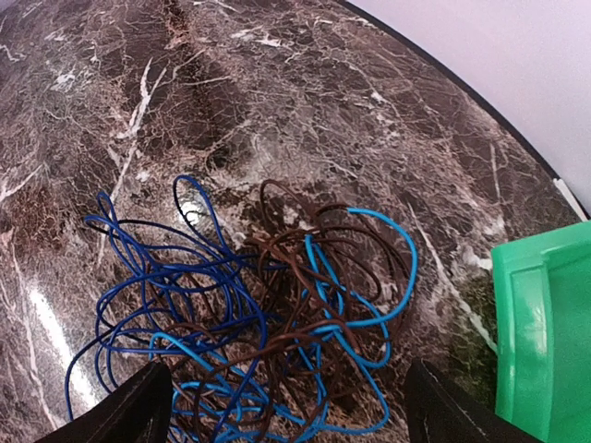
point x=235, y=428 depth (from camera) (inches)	5
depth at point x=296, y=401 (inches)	6
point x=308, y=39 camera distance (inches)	9
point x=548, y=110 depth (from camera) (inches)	7
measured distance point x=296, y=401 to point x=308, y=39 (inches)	10
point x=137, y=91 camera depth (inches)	8
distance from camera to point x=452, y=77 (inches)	8
